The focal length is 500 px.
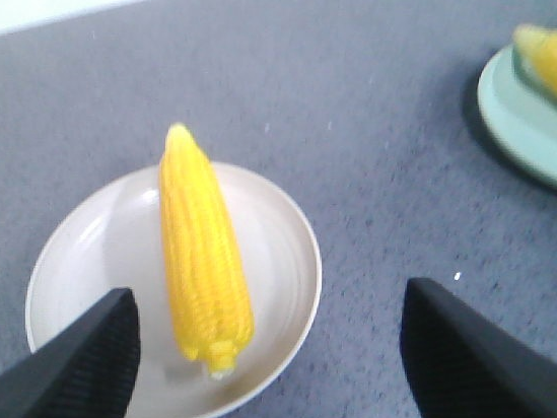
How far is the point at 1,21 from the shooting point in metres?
0.566

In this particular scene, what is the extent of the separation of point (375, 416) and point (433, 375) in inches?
9.09

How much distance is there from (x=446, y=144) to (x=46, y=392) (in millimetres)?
418

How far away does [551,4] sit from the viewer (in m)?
0.575

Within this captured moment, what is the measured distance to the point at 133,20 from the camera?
582 mm

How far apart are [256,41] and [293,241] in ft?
0.928

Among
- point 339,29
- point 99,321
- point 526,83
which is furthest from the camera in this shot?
point 339,29

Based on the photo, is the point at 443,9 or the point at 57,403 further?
the point at 443,9

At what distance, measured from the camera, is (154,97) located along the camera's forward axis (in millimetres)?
501

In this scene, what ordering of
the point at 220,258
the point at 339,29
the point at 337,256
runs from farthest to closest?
the point at 339,29 > the point at 337,256 > the point at 220,258

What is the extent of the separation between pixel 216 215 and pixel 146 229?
7.5 centimetres

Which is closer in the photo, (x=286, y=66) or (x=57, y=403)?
(x=57, y=403)

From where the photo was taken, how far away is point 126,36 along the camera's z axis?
22.24 inches

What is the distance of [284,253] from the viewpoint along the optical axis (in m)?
0.368

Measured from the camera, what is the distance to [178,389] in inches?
12.25

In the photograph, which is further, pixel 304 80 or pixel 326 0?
pixel 326 0

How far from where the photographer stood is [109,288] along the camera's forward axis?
355 mm

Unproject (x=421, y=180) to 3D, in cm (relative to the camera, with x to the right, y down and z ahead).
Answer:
(11.9, -2.4, 42.0)

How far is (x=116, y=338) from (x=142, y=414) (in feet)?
0.702

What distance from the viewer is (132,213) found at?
0.393 meters

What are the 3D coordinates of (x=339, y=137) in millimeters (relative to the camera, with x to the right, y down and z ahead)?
(55, -65, 455)

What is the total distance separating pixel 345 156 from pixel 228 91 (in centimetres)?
14.6

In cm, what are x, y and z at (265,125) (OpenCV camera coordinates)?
(-1.3, -7.9, 46.9)
